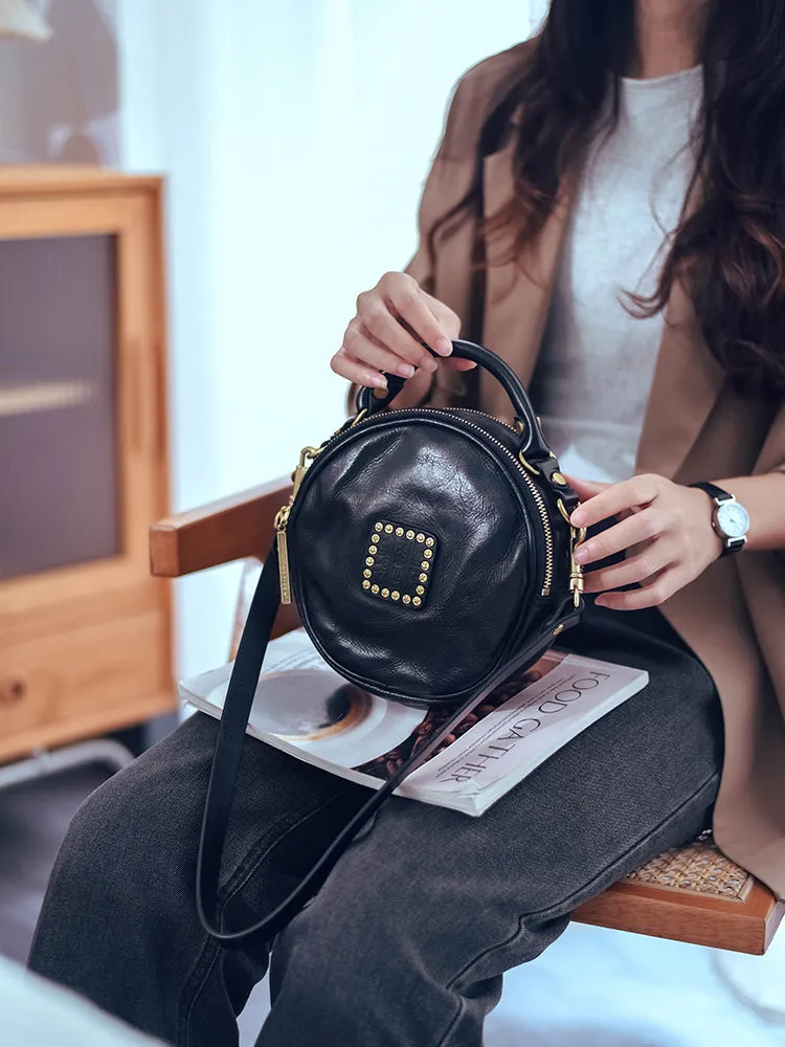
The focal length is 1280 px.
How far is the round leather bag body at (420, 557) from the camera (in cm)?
77.9
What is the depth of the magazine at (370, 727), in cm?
82.1
